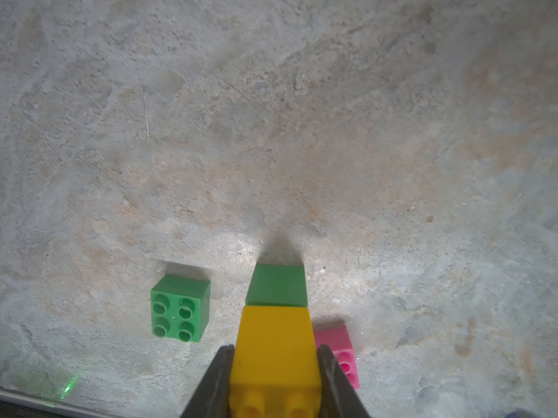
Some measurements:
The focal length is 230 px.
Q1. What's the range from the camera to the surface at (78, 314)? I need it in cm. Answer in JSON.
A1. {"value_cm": 17.6}

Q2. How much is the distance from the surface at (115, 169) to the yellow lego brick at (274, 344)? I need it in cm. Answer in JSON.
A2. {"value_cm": 13.7}

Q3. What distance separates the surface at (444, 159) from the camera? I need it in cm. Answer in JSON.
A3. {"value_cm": 13.3}

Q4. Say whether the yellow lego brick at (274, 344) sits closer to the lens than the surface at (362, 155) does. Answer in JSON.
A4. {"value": true}

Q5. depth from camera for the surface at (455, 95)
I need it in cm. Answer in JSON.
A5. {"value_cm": 12.6}

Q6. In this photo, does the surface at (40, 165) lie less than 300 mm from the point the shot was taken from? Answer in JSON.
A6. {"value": true}

